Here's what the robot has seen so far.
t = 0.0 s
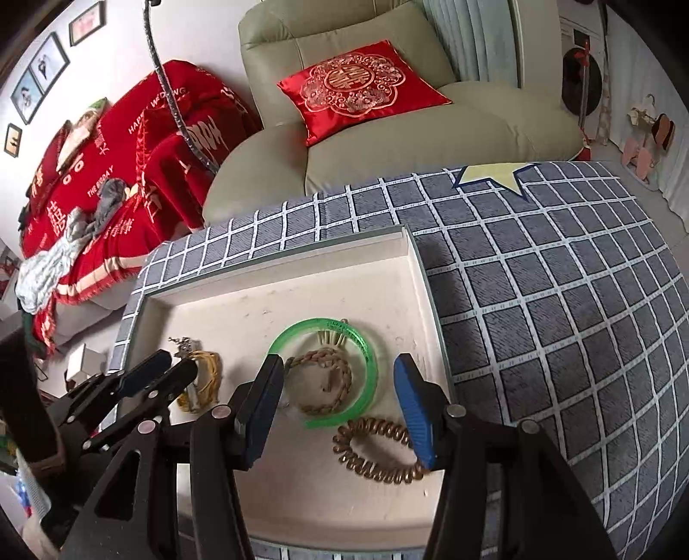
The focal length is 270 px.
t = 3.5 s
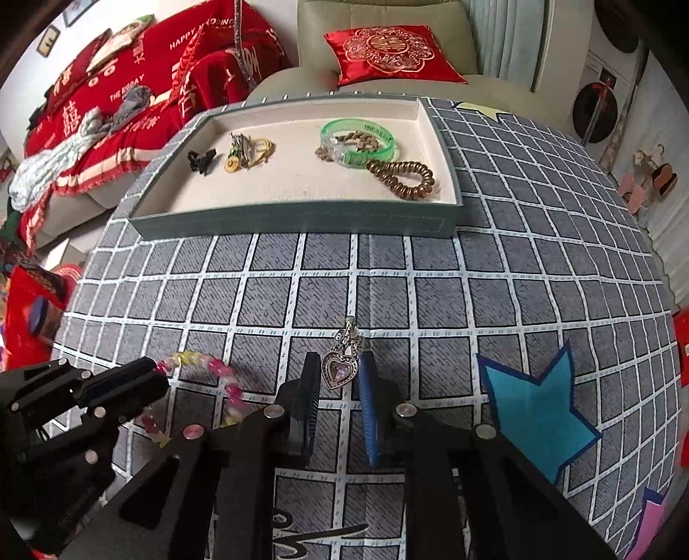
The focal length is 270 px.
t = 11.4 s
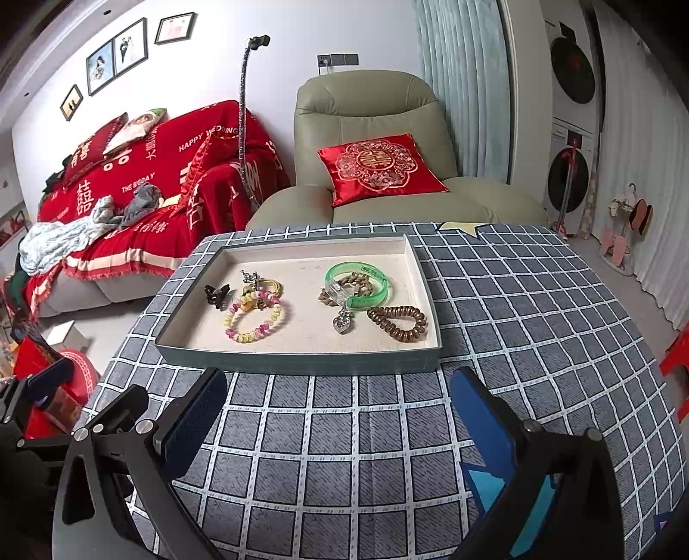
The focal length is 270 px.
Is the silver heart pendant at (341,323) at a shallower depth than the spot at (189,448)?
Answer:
no
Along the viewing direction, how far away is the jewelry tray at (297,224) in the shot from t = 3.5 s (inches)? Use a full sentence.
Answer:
The jewelry tray at (297,224) in the shot from t = 3.5 s sits 7.4 inches from the camera.
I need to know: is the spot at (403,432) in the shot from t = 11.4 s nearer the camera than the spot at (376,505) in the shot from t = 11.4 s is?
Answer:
no
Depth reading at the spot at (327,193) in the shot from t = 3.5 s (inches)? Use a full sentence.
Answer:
The camera is separated from the spot at (327,193) in the shot from t = 3.5 s by 8.4 inches.
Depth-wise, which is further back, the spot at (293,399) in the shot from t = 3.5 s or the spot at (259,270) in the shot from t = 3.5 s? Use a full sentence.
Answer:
For the spot at (293,399) in the shot from t = 3.5 s versus the spot at (259,270) in the shot from t = 3.5 s, the deeper object is the spot at (259,270) in the shot from t = 3.5 s.
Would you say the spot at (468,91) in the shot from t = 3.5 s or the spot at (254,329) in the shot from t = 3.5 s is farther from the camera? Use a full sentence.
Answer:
Measured from the camera, the farther of the spot at (468,91) in the shot from t = 3.5 s and the spot at (254,329) in the shot from t = 3.5 s is the spot at (468,91) in the shot from t = 3.5 s.
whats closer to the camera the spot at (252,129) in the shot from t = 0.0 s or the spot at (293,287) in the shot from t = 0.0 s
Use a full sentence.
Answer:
When the spot at (252,129) in the shot from t = 0.0 s and the spot at (293,287) in the shot from t = 0.0 s are compared by distance to the camera, the closer is the spot at (293,287) in the shot from t = 0.0 s.
